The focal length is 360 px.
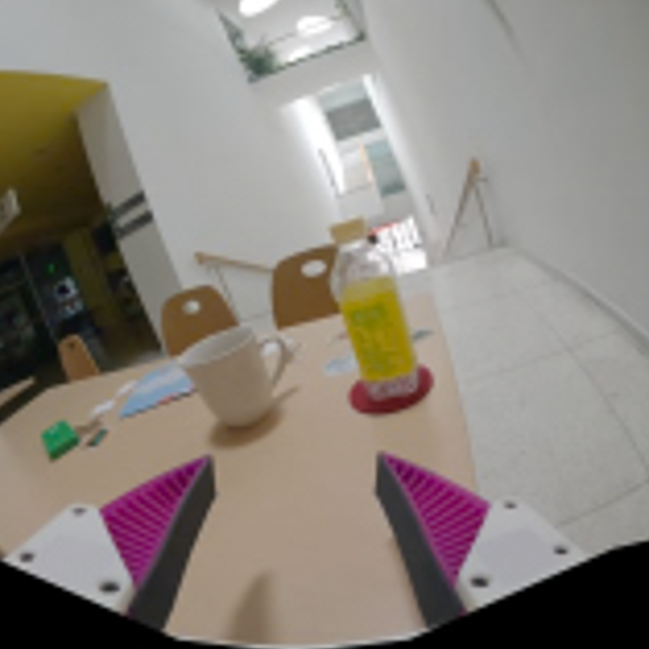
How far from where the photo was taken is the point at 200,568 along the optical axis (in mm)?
255

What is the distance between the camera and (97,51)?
8.549ft

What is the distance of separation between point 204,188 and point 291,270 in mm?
3567

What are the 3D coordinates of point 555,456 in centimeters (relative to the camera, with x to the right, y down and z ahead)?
(94.9, 52.5, 116.4)

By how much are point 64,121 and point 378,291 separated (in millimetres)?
4919

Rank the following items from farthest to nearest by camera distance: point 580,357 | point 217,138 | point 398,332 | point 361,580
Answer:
point 217,138 > point 580,357 > point 398,332 > point 361,580

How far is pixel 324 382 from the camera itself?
1.771ft

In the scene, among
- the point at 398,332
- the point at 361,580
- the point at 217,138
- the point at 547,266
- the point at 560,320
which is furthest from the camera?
the point at 217,138

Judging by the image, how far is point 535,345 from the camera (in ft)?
6.470

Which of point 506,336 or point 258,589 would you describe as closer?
point 258,589

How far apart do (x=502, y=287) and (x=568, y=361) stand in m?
1.495

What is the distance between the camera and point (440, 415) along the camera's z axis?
37.5 cm

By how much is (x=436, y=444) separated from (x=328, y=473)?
0.367 feet

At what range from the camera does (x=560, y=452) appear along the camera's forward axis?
1.170 metres

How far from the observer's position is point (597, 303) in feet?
6.747

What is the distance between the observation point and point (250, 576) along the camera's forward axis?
0.238 meters

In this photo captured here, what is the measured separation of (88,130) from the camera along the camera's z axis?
3.148 metres

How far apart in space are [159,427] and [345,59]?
680.1 centimetres

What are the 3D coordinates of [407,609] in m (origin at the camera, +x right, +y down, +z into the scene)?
(0.059, 0.185, 0.176)

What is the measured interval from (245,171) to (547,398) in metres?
4.933

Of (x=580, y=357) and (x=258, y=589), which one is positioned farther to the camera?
(x=580, y=357)

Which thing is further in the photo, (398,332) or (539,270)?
(539,270)

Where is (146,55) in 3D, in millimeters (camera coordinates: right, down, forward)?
(-2254, -3597, 3334)
